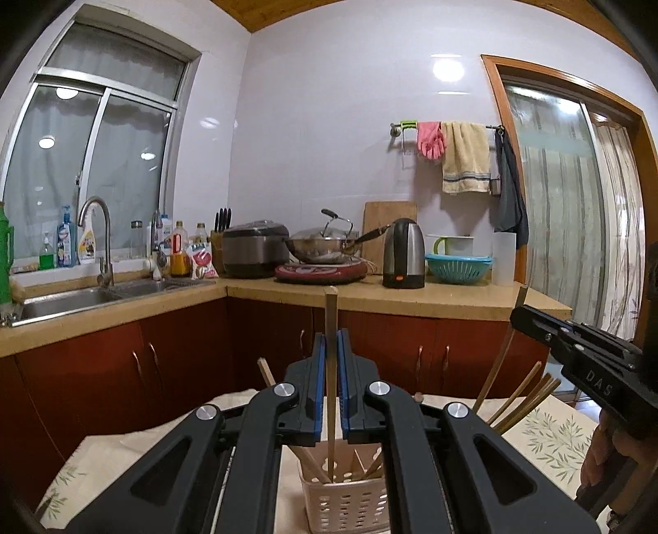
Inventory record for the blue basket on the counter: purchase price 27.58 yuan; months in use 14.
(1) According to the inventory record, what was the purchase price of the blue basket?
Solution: The recorded purchase price of the blue basket is 27.58 yuan.
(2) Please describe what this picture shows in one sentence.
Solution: The picture shows a kitchen with wooden-toned counters, dark red cabinets, a sink beneath a window and various cooking items, viewed from behind dark gripper jaws holding a thin wooden stick above a perforated basket.
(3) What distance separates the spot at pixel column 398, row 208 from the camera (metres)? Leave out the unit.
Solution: 1.140
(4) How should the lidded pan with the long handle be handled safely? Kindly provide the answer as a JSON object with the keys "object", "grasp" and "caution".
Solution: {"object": "lidded pan", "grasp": "hold the long handle firmly and keep the pan level", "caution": "treat it as potentially hot and prevent the lid from sliding off"}
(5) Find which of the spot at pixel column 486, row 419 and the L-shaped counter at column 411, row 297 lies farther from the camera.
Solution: L-shaped counter at column 411, row 297
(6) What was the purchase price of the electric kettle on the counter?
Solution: The photo cannot show that.
